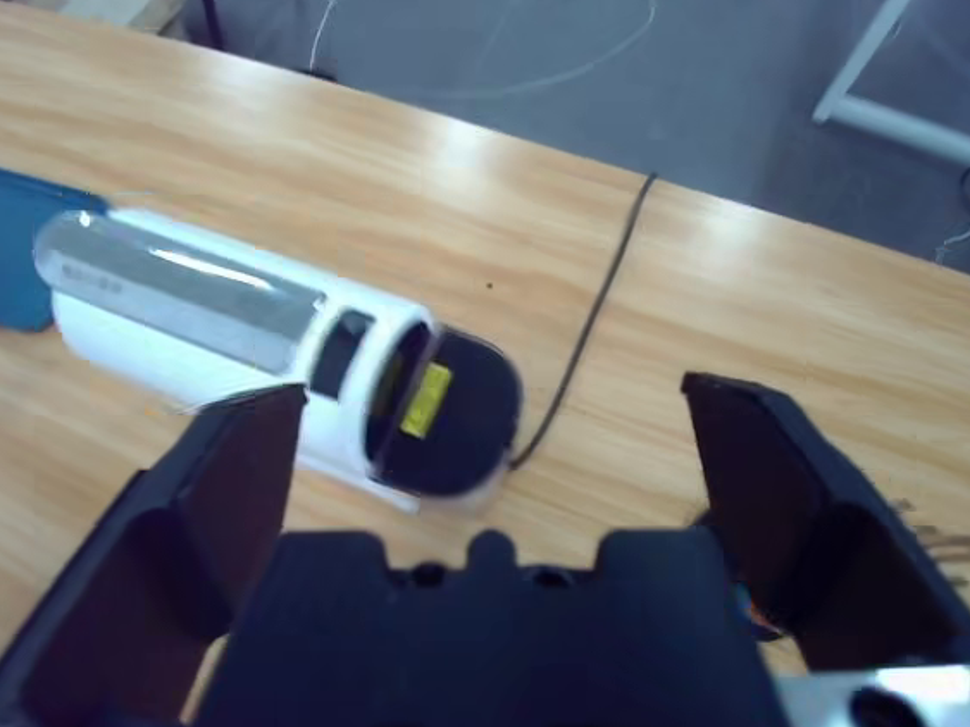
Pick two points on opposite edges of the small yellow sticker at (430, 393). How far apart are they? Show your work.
Physical size ≈ 4.6 cm
Edges: (411, 434), (444, 366)
Size in the image = √((444 − 411)² + (434 − 366)²) = 76 px
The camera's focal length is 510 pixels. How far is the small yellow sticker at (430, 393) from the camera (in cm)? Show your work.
Distance = focal length × physical size ÷ size in the image = 510 × 4.6 ÷ 76 = 30.9 cm
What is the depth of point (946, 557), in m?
0.425
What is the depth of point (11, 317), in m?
0.517
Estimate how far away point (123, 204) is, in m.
0.560
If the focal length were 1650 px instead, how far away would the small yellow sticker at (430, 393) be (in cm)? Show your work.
Distance = focal length × physical size ÷ size in the image = 1650 × 4.6 ÷ 76 = 99.9 cm
